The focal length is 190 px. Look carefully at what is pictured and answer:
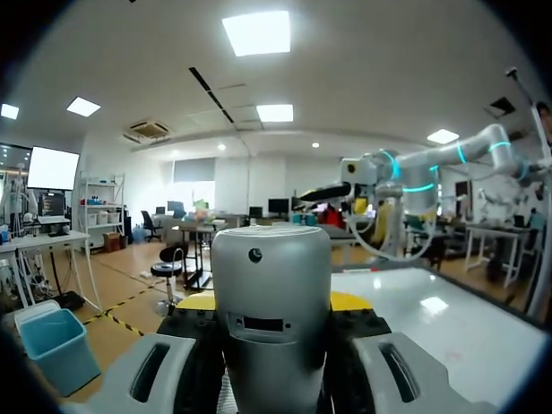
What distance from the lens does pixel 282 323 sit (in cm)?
6.3

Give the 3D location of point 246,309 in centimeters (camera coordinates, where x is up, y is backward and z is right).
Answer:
(-3.9, -6.5, -1.1)

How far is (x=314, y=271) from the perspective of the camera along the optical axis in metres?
0.069

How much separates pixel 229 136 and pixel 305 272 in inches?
165.56

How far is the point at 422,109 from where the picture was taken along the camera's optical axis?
2135mm

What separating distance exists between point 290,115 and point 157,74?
91.44 inches

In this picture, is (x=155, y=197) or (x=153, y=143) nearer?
(x=153, y=143)

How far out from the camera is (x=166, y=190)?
16.901 ft

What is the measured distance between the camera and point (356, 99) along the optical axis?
2389 mm

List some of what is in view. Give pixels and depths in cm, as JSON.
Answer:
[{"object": "probe", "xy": [271, 294], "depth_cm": 6.3}]

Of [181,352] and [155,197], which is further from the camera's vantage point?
[155,197]

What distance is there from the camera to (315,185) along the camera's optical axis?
5018mm

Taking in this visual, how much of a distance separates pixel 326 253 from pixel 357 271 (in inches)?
23.89

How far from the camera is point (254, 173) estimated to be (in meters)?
5.011

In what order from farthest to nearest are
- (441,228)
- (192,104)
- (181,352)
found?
(192,104), (441,228), (181,352)

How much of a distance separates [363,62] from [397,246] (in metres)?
2.266

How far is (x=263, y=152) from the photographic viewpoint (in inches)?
197.10

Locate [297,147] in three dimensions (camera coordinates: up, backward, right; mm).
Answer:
(1506, -4617, 528)
